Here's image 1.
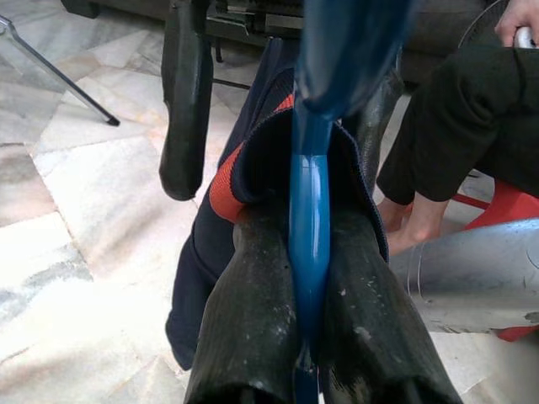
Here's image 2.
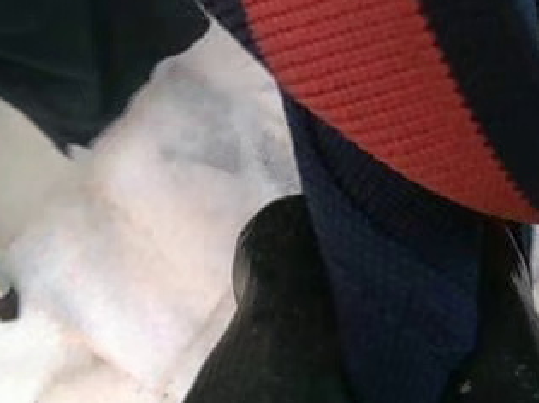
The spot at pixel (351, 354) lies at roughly 2.4 inches from the camera.
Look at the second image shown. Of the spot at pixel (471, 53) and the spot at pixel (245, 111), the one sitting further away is the spot at pixel (245, 111).
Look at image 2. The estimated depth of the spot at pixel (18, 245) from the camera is 33.2 inches.
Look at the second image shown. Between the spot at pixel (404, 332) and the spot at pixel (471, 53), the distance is 1.0 inches.
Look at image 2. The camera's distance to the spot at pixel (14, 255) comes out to 33.0 inches.
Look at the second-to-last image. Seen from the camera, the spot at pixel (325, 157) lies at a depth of 2.8 inches.
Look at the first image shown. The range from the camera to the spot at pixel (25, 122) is 41.3 inches.
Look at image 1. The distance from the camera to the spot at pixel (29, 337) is 28.7 inches.
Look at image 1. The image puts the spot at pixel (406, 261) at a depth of 14.3 inches.
